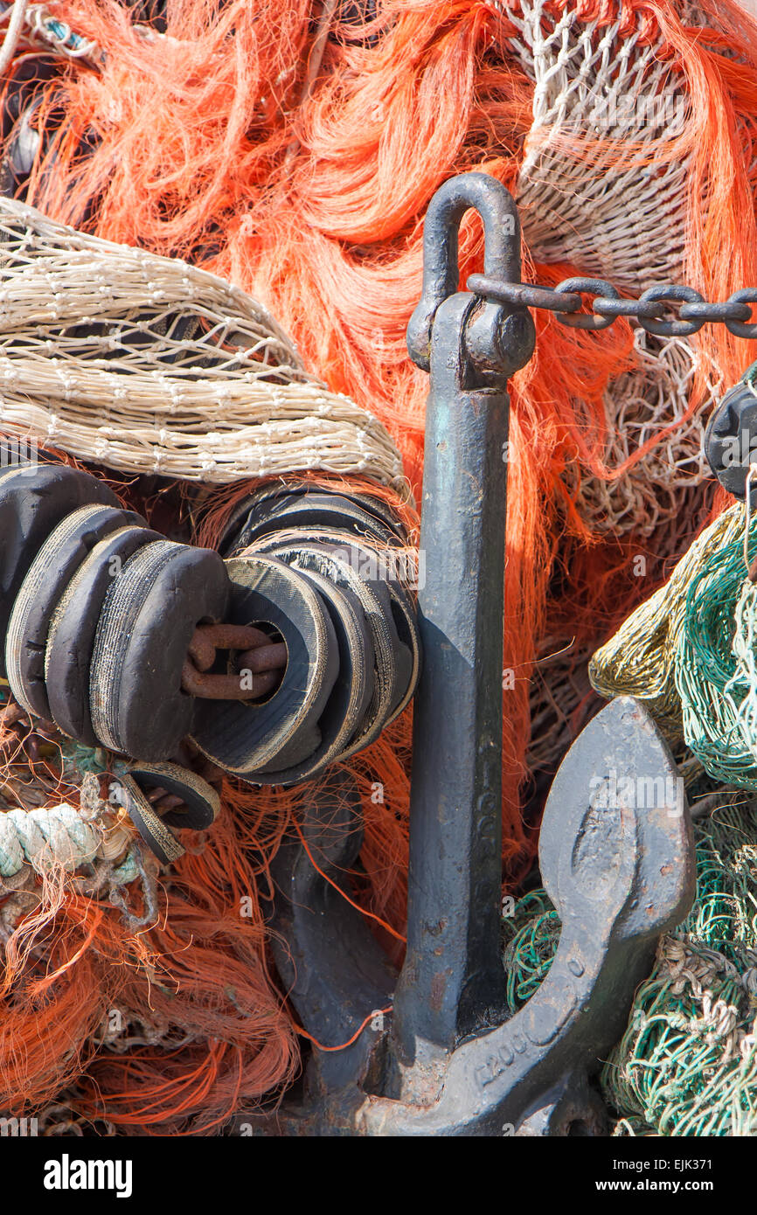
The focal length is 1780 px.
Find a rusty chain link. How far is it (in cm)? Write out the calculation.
Position in the image: (248, 663)
Edge pixels: (184, 666), (286, 659)
Size in pixels = √((286 - 184)² + (666 - 659)²) = 102 px
Physical size ≈ 9.3 cm
Distance from the camera = focal length × physical size / size in pixels = 1780 × 9.3 / 102 = 162.3 cm
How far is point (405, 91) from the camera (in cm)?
208.4
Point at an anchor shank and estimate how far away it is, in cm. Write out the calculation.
Position in the image: (454, 707)
Edge pixels: (448, 1047), (467, 301)
Size in pixels = √((467 - 448)² + (1047 - 301)²) = 746 px
Physical size ≈ 75.1 cm
Distance from the camera = focal length × physical size / size in pixels = 1780 × 75.1 / 746 = 179.2 cm
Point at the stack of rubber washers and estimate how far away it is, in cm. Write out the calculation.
Position in the image: (321, 631)
Edge pixels: (289, 784), (338, 492)
Size in pixels = √((338 - 289)² + (784 - 492)²) = 296 px
Physical size ≈ 27.8 cm
Distance from the camera = focal length × physical size / size in pixels = 1780 × 27.8 / 296 = 167.2 cm
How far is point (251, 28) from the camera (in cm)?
215.5
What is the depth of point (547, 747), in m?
2.225
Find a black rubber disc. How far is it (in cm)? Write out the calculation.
Position in the image: (299, 683)
Edge pixels: (253, 781), (289, 569)
Size in pixels = √((289 - 253)² + (781 - 569)²) = 215 px
Physical size ≈ 19.8 cm
Distance from the camera = focal length × physical size / size in pixels = 1780 × 19.8 / 215 = 163.9 cm
